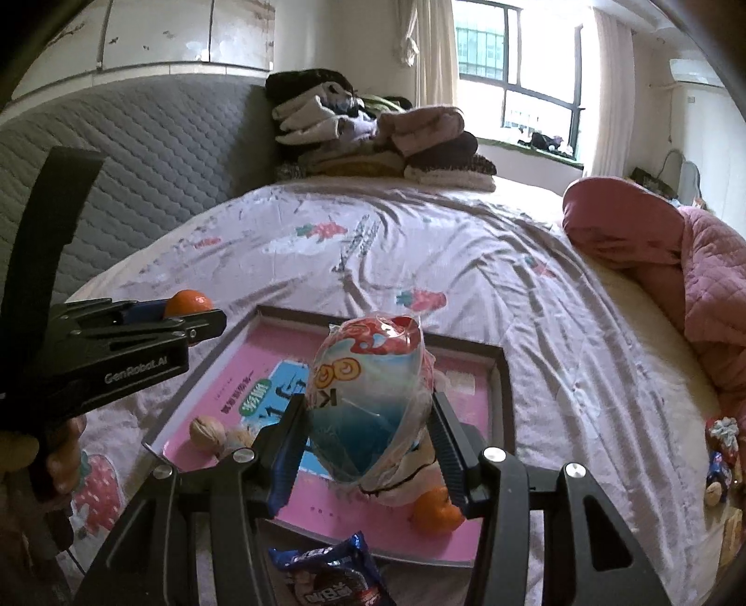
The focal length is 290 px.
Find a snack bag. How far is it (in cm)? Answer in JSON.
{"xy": [369, 394], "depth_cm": 8.7}
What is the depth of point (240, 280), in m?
0.433
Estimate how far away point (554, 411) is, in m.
0.247
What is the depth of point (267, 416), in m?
0.249
